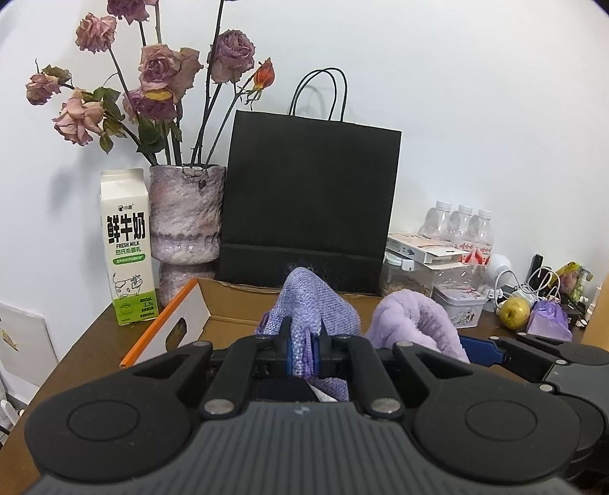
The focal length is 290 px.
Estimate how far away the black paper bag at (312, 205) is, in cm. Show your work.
True size ≈ 24.6 cm
Edges: (224, 195), (390, 214)
Apparent size = √((390 - 224)² + (214 - 195)²) = 167 px
Depth = focal length · true size / apparent size = 290 · 24.6 / 167 = 42.7 cm
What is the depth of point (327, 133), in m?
0.384
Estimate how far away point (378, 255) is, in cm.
43.2
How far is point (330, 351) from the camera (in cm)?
10.1
